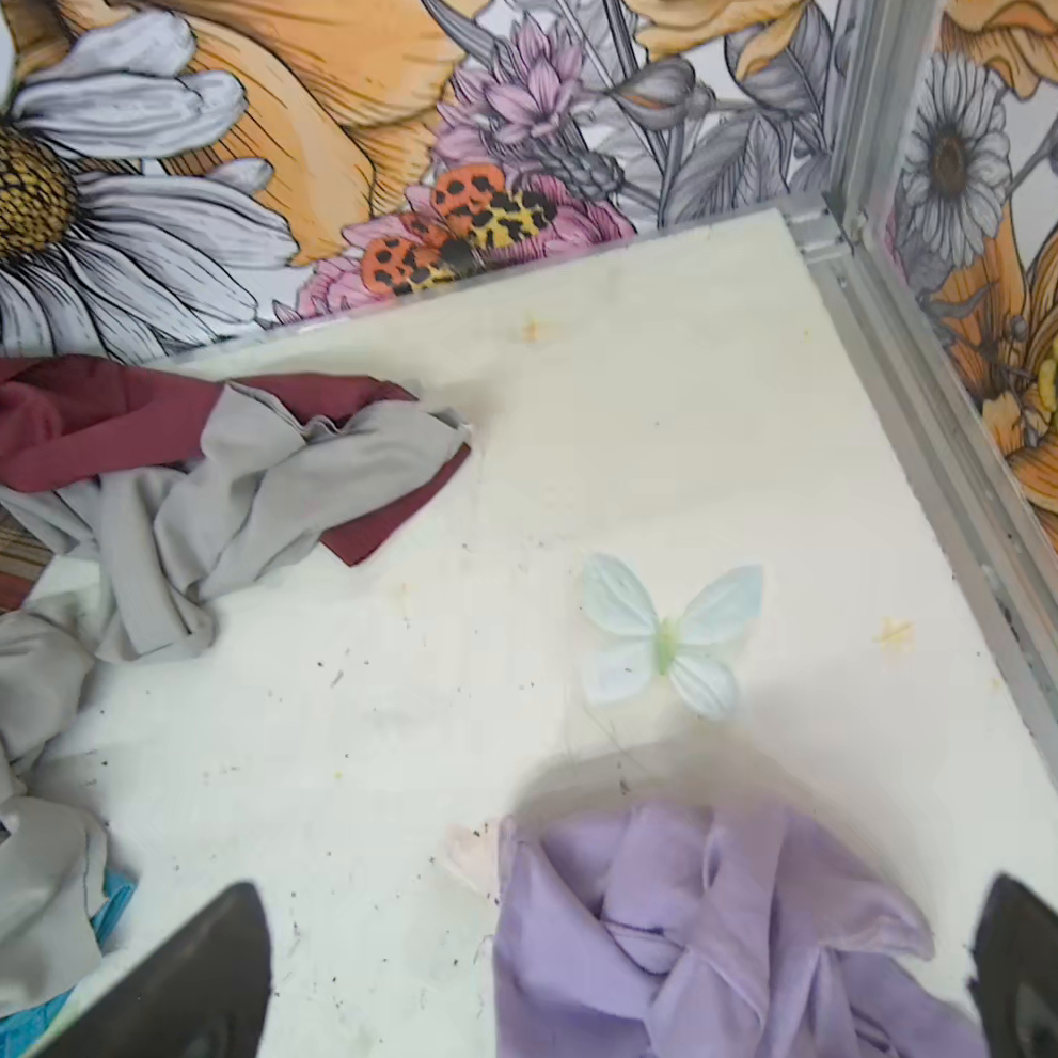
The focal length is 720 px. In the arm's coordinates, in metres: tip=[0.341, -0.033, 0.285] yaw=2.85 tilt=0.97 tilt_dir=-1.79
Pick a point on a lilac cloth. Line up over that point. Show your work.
Lilac cloth: pixel (701, 981)
Where the gripper would land: (669, 928)
Error right in the image ≈ 0.012 m
Error up in the image ≈ -0.014 m
Image right, in the arm's axes = (cos(yaw), sin(yaw)) = (cos(2.85), sin(2.85)) = (-0.958, 0.287)
Image up, in the arm's axes = (-sin(yaw), cos(yaw)) = (-0.287, -0.958)
Move = error right · image right + error up · image up = 0.012 · (-0.958, 0.287) + (-0.014) · (-0.287, -0.958) = (-0.007, 0.017) m
Goal = tip + move = (0.341, -0.033) + (-0.007, 0.017) = (0.334, -0.016) m
Distance to move = √((-0.007)² + 0.017²) = 0.018 m
Lined up before moving (within 0.02 m)? 0.018 < 0.02, so yes
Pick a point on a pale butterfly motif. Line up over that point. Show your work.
Pale butterfly motif: pixel (666, 647)
Where the gripper would land: (669, 928)
Error right in the image ≈ 0.000 m
Error up in the image ≈ 0.128 m
Image right, in the arm's axes = (cos(yaw), sin(yaw)) = (cos(2.85), sin(2.85)) = (-0.958, 0.287)
Image up, in the arm's axes = (-sin(yaw), cos(yaw)) = (-0.287, -0.958)
Move = error right · image right + error up · image up = 0.000 · (-0.958, 0.287) + 0.128 · (-0.287, -0.958) = (-0.037, -0.123) m
Goal = tip + move = (0.341, -0.033) + (-0.037, -0.123) = (0.304, -0.156) m
Distance to move = √((-0.037)² + (-0.123)²) = 0.128 m
Lined up before moving (within 0.02 m)? 0.128 ≥ 0.02, so no
